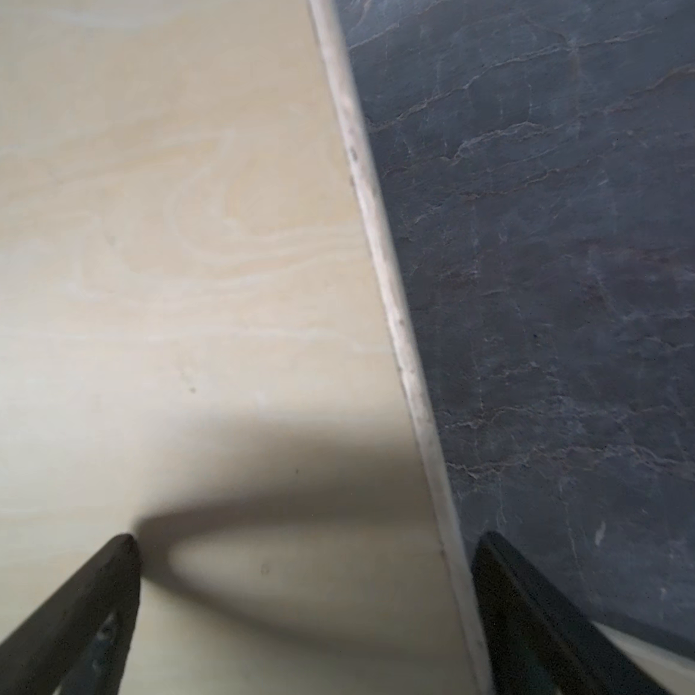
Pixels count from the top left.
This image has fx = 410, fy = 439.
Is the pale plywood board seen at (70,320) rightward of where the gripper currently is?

no

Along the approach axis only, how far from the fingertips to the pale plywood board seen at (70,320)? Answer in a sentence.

The forward offset of the pale plywood board seen at (70,320) from the gripper's fingertips along the gripper's pointing direction is 1.7 cm.

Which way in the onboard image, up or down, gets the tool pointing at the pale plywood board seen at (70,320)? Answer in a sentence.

Going by the hand-eye camera, the hand must shift toward the pale plywood board seen at (70,320) up.

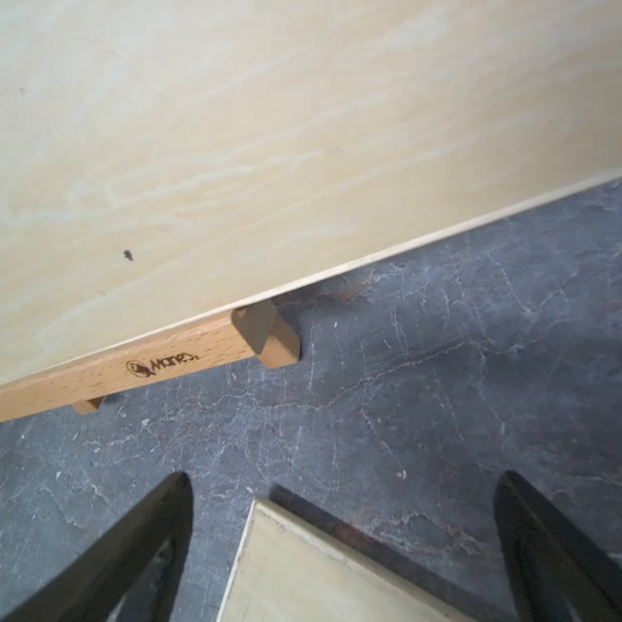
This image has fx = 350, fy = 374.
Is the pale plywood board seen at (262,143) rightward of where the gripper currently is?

no

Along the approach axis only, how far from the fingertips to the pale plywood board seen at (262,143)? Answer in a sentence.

The forward offset of the pale plywood board seen at (262,143) from the gripper's fingertips along the gripper's pointing direction is 4.9 cm.

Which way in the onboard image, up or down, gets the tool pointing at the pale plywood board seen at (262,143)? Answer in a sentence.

Going by the hand-eye camera, the hand must shift toward the pale plywood board seen at (262,143) up.

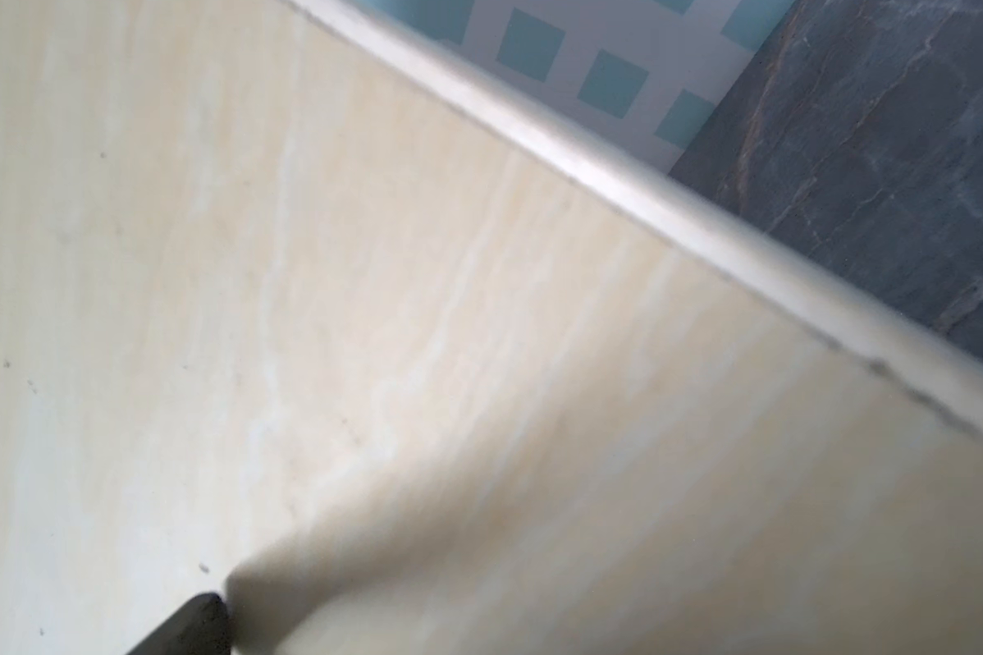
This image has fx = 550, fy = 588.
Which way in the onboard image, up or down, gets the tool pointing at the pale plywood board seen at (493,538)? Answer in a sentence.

Going by the hand-eye camera, the hand must shift toward the pale plywood board seen at (493,538) up.

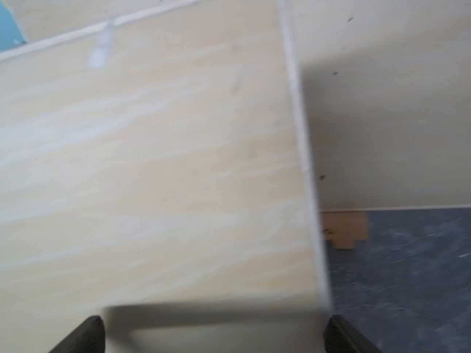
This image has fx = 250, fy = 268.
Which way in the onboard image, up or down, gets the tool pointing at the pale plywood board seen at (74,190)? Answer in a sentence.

Going by the hand-eye camera, the hand must shift toward the pale plywood board seen at (74,190) up.

